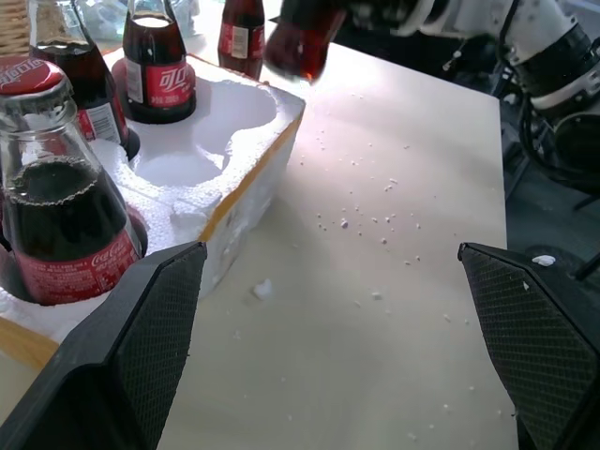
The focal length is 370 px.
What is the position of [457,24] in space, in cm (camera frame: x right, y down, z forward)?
(13.2, -17.0, 30.4)

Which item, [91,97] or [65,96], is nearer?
[65,96]

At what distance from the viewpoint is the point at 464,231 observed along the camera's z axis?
0.38 m

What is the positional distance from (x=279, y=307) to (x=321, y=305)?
33mm

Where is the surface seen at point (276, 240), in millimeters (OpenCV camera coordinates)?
(-20, 11, 322)

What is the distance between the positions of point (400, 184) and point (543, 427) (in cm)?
36.8

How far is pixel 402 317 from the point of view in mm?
294

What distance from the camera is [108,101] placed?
0.24 m

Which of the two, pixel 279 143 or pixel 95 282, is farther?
pixel 279 143

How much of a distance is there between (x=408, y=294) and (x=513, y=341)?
0.24m

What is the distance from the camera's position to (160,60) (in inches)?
11.01

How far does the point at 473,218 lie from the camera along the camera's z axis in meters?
0.40

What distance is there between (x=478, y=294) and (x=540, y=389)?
1.12 inches

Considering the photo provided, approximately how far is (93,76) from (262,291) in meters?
0.18

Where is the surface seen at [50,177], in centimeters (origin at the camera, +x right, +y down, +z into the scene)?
(-9.0, -1.8, 13.2)

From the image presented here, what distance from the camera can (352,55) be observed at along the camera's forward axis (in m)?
0.66

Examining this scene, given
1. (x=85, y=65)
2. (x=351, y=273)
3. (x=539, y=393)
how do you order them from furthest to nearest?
1. (x=351, y=273)
2. (x=85, y=65)
3. (x=539, y=393)

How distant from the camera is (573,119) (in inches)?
12.18

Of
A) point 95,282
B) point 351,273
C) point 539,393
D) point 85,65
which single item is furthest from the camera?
point 351,273

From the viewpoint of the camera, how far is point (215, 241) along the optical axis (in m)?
0.24

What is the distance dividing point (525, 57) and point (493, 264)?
30.5 cm

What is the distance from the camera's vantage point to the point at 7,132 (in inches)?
4.60

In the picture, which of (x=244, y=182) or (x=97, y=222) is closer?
(x=97, y=222)
